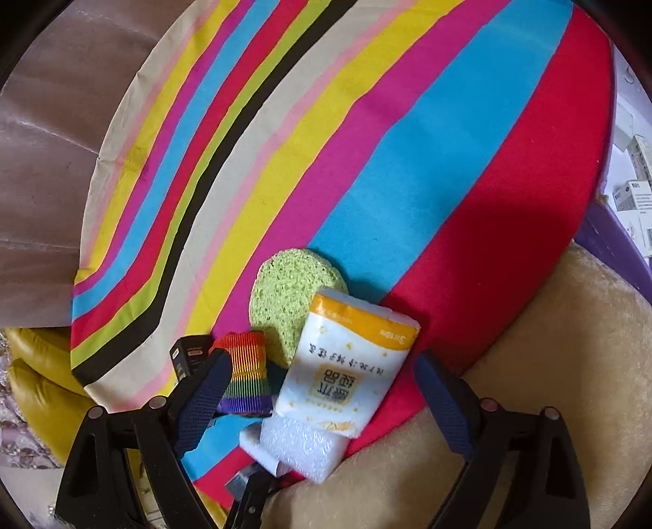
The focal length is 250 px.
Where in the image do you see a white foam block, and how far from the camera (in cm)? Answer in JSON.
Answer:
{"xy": [302, 448], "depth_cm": 13.2}

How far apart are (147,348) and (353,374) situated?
38.2cm

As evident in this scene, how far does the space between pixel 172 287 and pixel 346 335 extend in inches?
11.74

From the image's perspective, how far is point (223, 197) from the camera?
24.1 centimetres

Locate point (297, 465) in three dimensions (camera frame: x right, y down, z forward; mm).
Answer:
(-16, 125, 135)

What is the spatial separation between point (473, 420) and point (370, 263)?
0.102m

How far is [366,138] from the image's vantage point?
148 millimetres

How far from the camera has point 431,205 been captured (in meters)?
0.124

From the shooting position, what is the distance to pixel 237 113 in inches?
9.88

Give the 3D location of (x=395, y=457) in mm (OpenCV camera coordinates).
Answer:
(41, 99, 111)

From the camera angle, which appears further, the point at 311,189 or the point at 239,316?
the point at 239,316

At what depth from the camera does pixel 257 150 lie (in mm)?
214

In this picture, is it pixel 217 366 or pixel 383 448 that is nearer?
pixel 217 366

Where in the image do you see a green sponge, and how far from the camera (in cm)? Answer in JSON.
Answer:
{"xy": [285, 293], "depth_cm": 16.0}

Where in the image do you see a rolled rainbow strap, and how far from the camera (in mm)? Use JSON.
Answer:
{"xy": [247, 374], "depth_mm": 139}

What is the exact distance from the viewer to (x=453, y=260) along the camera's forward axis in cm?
11.7

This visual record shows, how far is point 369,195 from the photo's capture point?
14.6 centimetres

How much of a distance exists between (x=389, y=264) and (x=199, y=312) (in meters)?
0.215

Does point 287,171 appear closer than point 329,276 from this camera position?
No

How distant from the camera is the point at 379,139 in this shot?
14.2cm
